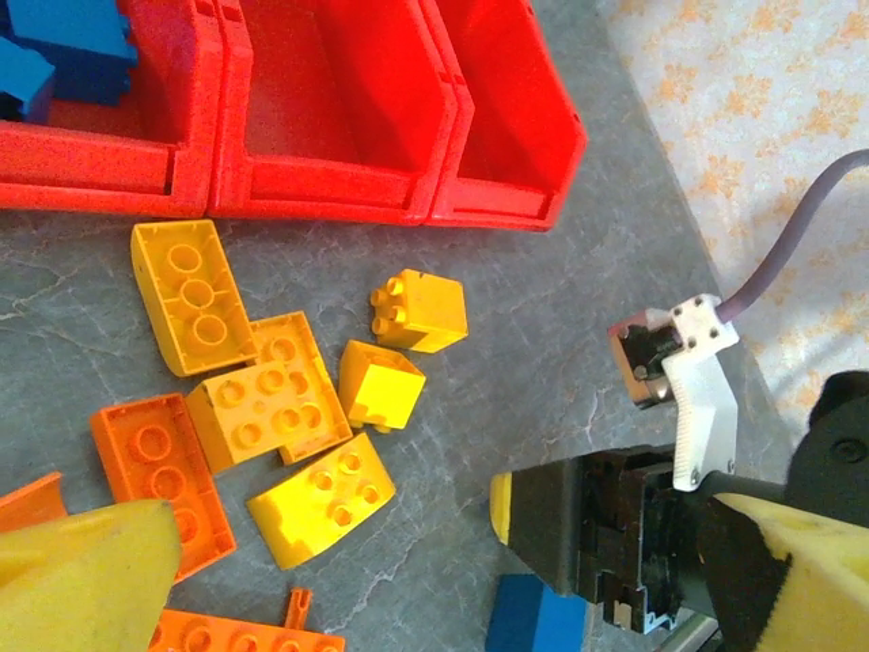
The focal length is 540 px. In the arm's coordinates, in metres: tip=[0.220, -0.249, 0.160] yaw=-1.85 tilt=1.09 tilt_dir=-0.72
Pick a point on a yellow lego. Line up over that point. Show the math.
Yellow lego: pixel (303, 515)
Where the gripper would land: (199, 565)
Offset right in the picture ≈ 0.037 m
Offset up in the picture ≈ 0.020 m
Picture right, in the arm's axes = (cos(yaw), sin(yaw)) = (cos(-1.85), sin(-1.85)) = (-0.276, -0.961)
Picture up, in the arm's axes = (-sin(yaw), cos(yaw)) = (0.961, -0.276)
Move = offset right × picture right + offset up × picture up = 0.037 × (-0.276, -0.961) + 0.020 × (0.961, -0.276) = (0.009, -0.041) m
New position = tip + move = (0.220, -0.249) + (0.009, -0.041) = (0.229, -0.290) m
Distance to move = √(0.009² + (-0.041)²) = 0.042 m
Already lined up (within 0.02 m)? 0.042 ≥ 0.02, so no
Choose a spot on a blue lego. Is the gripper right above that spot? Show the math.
Blue lego: pixel (535, 618)
Where the gripper would land: (199, 565)
Offset right in the picture ≈ 0.154 m
Offset up in the picture ≈ -0.018 m
Picture right, in the arm's axes = (cos(yaw), sin(yaw)) = (cos(-1.85), sin(-1.85)) = (-0.276, -0.961)
Picture up, in the arm's axes = (-sin(yaw), cos(yaw)) = (0.961, -0.276)
Move = offset right × picture right + offset up × picture up = 0.154 × (-0.276, -0.961) + (-0.018) × (0.961, -0.276) = (-0.060, -0.143) m
New position = tip + move = (0.220, -0.249) + (-0.060, -0.143) = (0.160, -0.392) m
Distance to move = √((-0.060)² + (-0.143)²) = 0.155 m
Lined up (within 0.02 m)? 0.155 ≥ 0.02, so no
